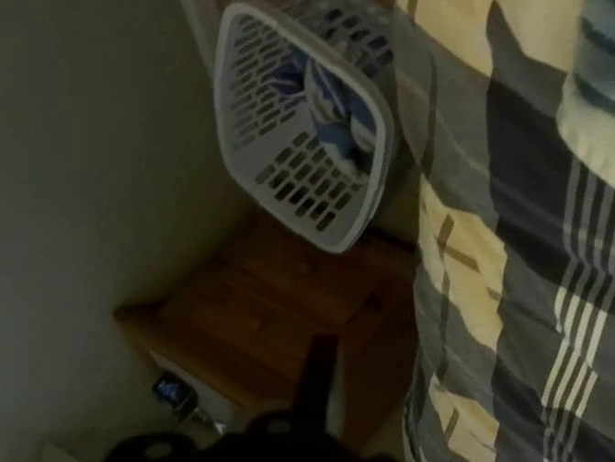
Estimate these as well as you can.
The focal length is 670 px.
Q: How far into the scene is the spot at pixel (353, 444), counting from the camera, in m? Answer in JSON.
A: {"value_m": 1.54}
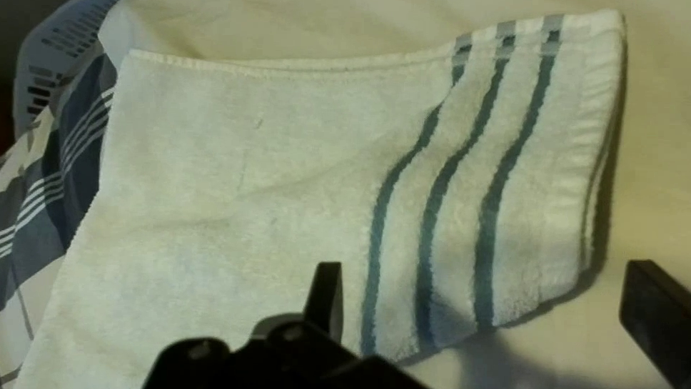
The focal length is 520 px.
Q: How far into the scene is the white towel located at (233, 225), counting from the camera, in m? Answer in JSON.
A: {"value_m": 0.29}
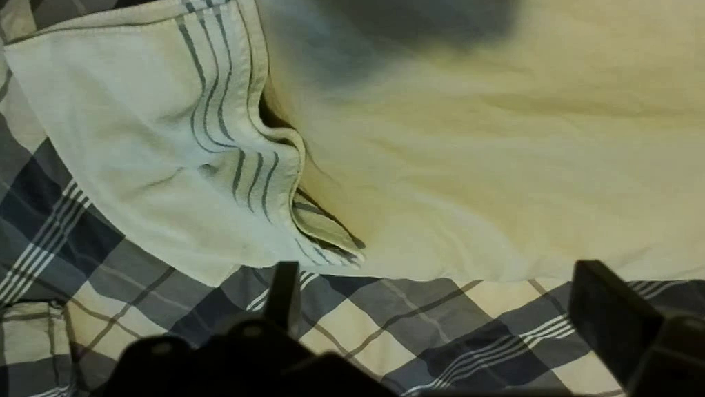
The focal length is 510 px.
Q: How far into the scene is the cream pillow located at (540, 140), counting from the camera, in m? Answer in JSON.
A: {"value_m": 0.45}
